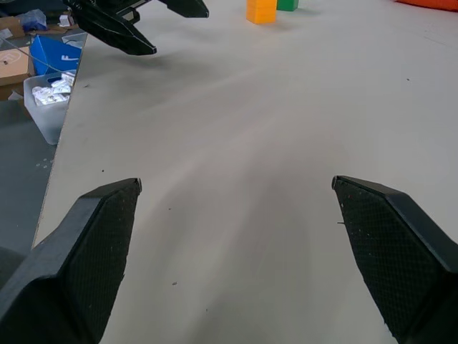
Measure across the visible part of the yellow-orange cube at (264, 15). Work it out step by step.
True size ≈ 4.0 cm
Endpoints: (246, 15), (275, 15)
Apparent size = 275 − 246 = 29 px
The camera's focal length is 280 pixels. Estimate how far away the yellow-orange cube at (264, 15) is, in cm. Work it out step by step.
Depth = focal length × true size ÷ apparent size = 280 × 4.0 ÷ 29 = 38.6 cm
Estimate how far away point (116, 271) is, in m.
0.08
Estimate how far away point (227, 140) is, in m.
0.18
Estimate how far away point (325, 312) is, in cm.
9.9
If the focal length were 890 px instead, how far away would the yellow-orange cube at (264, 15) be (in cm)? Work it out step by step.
Depth = focal length × true size ÷ apparent size = 890 × 4.0 ÷ 29 = 122.8 cm
